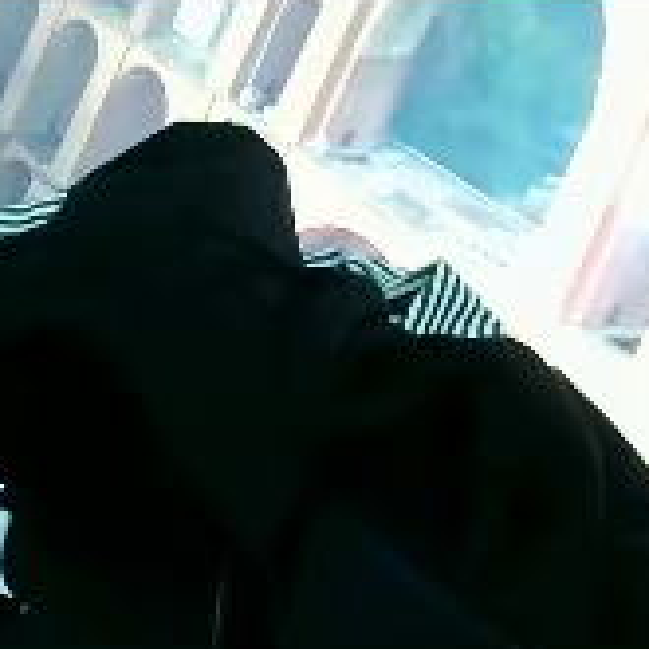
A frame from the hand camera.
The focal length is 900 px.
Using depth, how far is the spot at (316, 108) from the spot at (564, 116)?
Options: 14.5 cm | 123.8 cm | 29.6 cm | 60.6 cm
14.5 cm
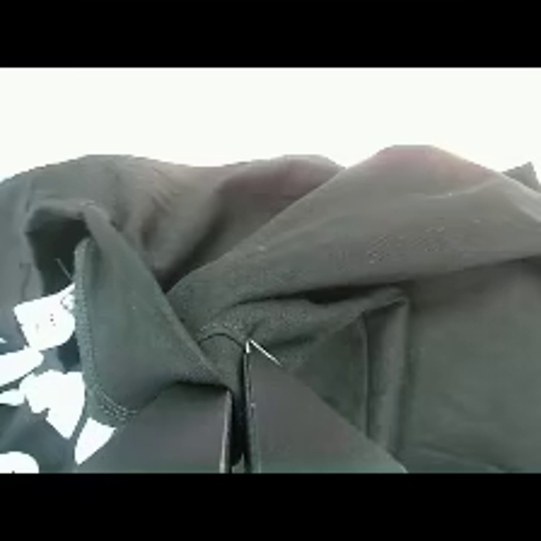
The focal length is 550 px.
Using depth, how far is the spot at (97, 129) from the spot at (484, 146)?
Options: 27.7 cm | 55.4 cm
27.7 cm
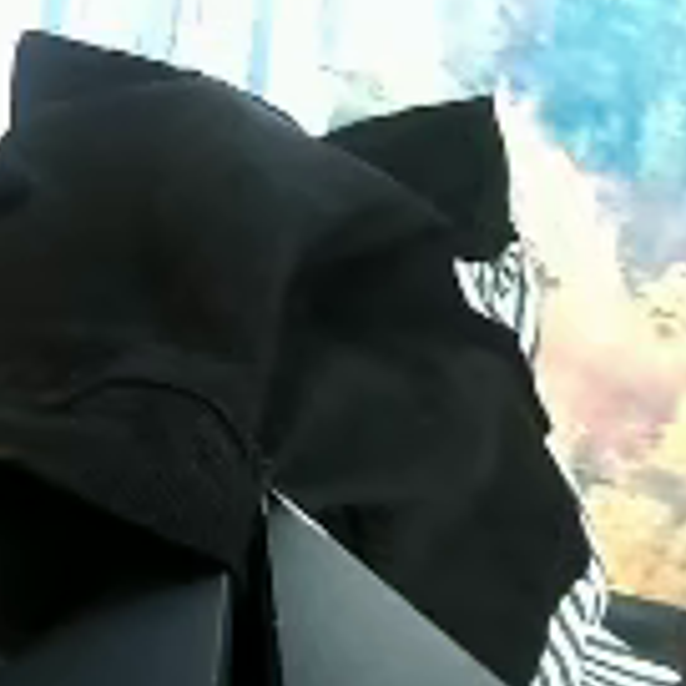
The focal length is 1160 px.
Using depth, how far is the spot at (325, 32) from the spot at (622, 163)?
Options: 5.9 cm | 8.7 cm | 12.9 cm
12.9 cm
